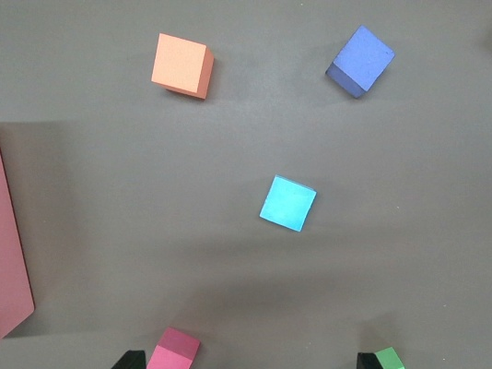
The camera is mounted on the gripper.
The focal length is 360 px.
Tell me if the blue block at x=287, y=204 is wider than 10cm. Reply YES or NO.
NO
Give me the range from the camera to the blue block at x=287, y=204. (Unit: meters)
It's about 0.49m away.
